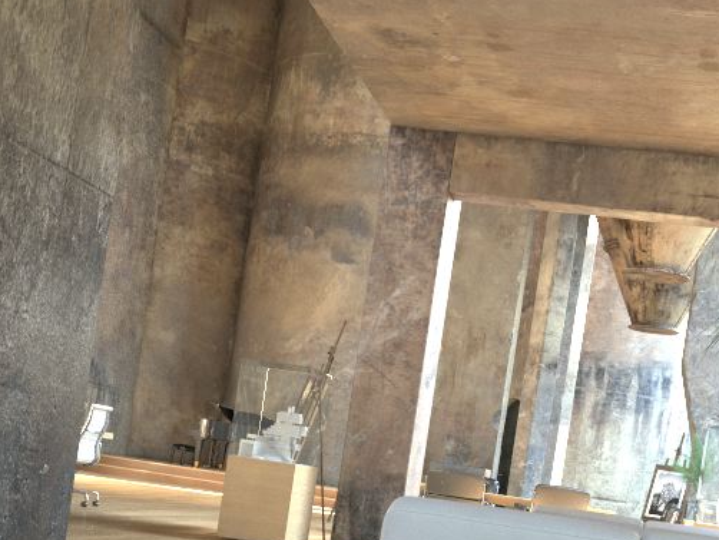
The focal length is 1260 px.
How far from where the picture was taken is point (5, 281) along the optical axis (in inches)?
165

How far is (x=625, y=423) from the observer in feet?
78.3

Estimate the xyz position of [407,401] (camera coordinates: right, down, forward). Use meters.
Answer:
(0.43, 1.17, 11.22)

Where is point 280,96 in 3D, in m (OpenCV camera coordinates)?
(-1.63, -3.53, 27.51)

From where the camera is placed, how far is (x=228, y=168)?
1092 inches

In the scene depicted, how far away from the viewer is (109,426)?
83.1 feet

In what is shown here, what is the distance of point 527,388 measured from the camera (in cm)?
1715

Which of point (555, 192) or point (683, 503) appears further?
point (683, 503)

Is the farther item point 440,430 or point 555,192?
point 440,430

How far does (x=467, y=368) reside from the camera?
1818 cm

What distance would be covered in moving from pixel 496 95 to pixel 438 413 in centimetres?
851

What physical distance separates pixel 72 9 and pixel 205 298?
2287 centimetres

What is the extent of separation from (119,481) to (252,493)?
1040cm

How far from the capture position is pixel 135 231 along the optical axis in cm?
2588

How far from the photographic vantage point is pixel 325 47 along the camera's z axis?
26730 mm

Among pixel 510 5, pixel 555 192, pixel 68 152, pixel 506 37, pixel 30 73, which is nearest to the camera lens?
pixel 30 73

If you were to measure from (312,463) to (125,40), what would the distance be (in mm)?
31513

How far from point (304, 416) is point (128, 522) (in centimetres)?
3505

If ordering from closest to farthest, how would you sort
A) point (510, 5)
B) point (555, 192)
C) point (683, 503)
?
point (510, 5)
point (555, 192)
point (683, 503)

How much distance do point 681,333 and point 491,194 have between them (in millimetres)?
13935

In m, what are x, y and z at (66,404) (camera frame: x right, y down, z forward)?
(-1.07, 0.50, 4.67)

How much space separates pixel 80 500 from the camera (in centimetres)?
1340

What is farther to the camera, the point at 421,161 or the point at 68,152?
the point at 421,161
